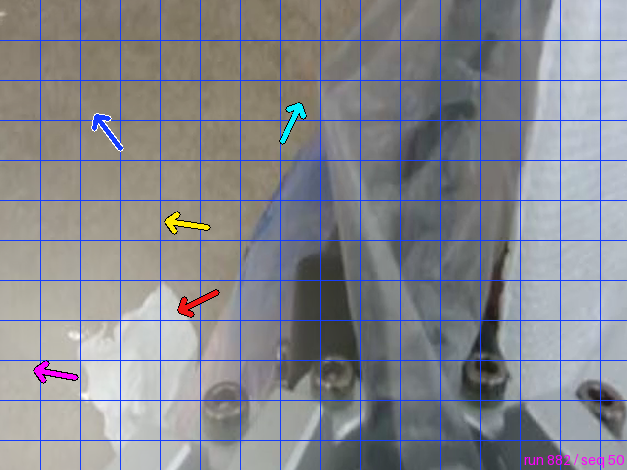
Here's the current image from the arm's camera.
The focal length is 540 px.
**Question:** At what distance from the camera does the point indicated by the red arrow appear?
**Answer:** 46.0 cm

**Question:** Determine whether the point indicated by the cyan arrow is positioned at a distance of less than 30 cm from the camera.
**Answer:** no

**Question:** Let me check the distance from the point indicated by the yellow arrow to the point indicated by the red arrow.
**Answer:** 7.0 cm

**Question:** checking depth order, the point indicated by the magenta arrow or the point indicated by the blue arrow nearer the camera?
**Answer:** the point indicated by the magenta arrow

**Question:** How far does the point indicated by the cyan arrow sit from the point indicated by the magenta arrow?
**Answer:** 31.3 cm

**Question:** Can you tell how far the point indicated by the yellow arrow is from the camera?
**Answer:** 49.4 cm

